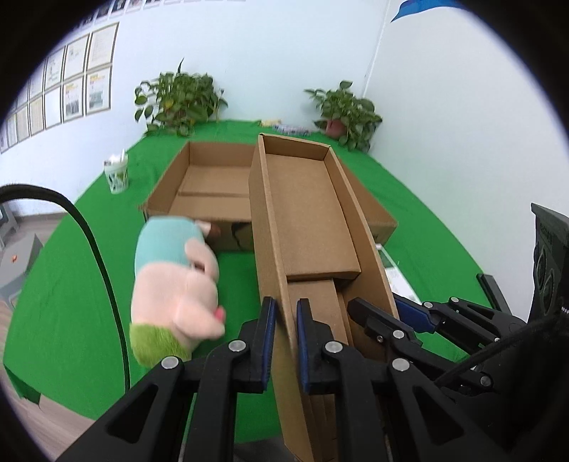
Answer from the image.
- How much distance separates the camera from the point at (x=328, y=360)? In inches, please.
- 2.8 inches
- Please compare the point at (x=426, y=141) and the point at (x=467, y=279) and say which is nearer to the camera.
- the point at (x=467, y=279)
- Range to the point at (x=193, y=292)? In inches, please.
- 7.3 inches
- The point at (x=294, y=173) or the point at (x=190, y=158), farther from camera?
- the point at (x=190, y=158)
